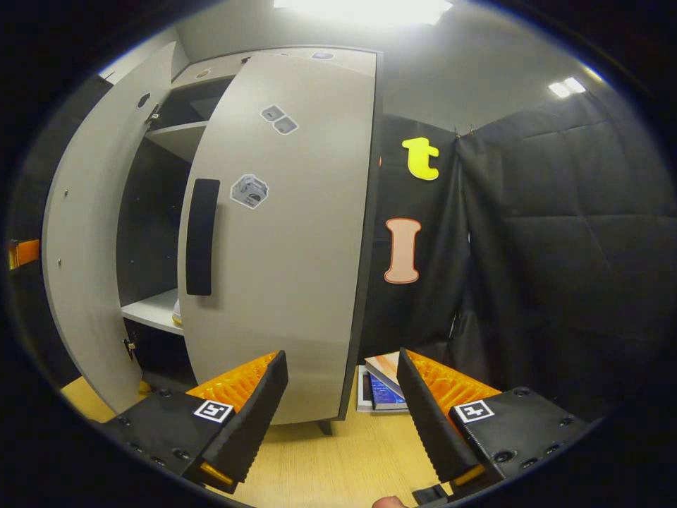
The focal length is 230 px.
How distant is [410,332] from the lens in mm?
1001

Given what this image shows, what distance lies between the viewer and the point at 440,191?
996mm

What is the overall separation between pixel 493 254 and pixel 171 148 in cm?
113.3

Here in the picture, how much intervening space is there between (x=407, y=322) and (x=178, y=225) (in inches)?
41.03

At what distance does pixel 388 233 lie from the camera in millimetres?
986

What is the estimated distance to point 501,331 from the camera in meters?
0.658

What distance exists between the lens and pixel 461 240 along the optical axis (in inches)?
37.15

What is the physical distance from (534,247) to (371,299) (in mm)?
723

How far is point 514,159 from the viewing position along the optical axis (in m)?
0.584

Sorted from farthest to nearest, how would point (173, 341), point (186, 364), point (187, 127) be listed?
1. point (173, 341)
2. point (186, 364)
3. point (187, 127)

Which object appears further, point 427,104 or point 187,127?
point 427,104

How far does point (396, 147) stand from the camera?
0.981 meters

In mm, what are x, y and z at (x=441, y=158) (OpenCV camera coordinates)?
(535, -571, 991)

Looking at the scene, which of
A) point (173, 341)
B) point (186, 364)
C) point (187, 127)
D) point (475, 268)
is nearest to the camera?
point (187, 127)

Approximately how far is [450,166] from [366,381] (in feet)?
3.876

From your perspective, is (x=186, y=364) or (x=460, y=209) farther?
(x=460, y=209)

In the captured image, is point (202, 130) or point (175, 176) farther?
point (175, 176)

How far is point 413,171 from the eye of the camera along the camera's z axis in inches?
38.91

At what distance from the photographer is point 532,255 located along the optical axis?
532 mm

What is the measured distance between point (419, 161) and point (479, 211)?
408mm

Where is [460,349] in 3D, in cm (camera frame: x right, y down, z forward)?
(57.3, 50.9, 86.2)

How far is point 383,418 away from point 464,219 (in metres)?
0.984

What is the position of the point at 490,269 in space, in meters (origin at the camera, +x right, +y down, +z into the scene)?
(0.616, 0.069, 0.764)
